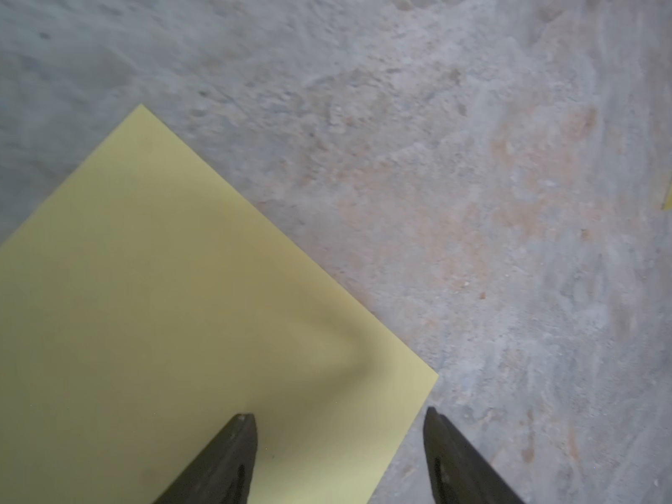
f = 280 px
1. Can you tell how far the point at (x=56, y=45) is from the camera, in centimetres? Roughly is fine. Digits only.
7
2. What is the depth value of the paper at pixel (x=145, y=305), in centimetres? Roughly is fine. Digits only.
8
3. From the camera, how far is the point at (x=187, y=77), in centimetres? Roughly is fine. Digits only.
8
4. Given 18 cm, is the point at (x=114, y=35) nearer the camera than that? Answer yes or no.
Yes
